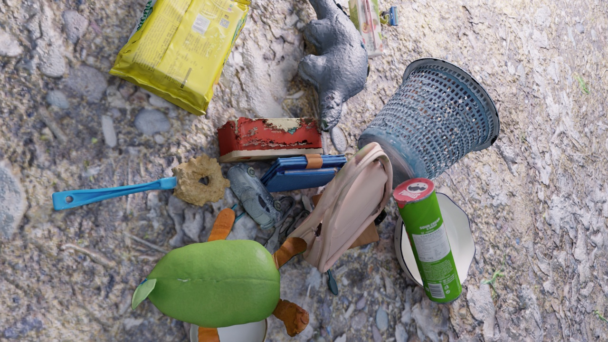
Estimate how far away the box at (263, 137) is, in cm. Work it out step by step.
Endpoints: (217, 141), (320, 133)
Real span ≈ 17.6 cm
Span in pixels = √((320 − 217)² + (141 − 133)²) = 103 px
Focal length ≈ 440 px
Depth = focal length × real span / span in pixels = 440 × 17.6 / 103 = 75.2 cm
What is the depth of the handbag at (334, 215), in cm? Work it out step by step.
Endpoints: (388, 157), (303, 256)
Real span ≈ 20.3 cm
Span in pixels = √((388 − 303)² + (256 − 157)²) = 130 px
Depth = focal length × real span / span in pixels = 440 × 20.3 / 130 = 68.7 cm
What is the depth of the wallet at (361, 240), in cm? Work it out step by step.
Endpoints: (321, 193), (364, 245)
Real span ≈ 12.5 cm
Span in pixels = √((364 − 321)² + (245 − 193)²) = 67 px
Depth = focal length × real span / span in pixels = 440 × 12.5 / 67 = 82.1 cm
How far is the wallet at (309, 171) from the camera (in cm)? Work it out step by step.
Endpoints: (261, 177), (341, 167)
Real span ≈ 13.9 cm
Span in pixels = √((341 − 261)² + (177 − 167)²) = 81 px
Depth = focal length × real span / span in pixels = 440 × 13.9 / 81 = 75.5 cm
